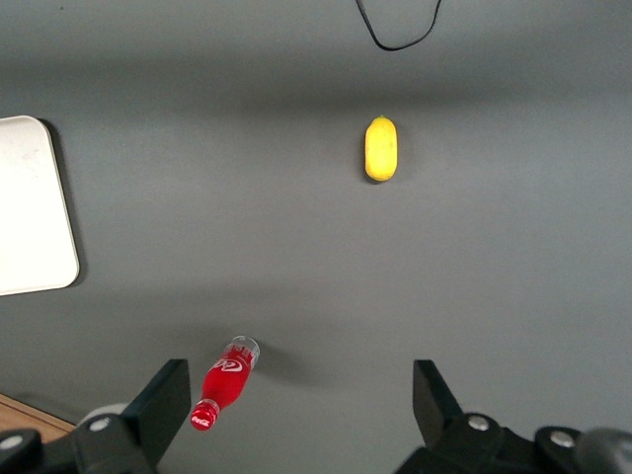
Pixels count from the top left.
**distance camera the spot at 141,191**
around 58 cm

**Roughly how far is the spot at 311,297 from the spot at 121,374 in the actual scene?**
around 33 cm

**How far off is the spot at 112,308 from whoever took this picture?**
around 61 cm

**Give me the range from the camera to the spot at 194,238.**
around 58 cm

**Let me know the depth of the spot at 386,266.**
around 58 cm

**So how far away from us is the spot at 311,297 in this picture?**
around 59 cm

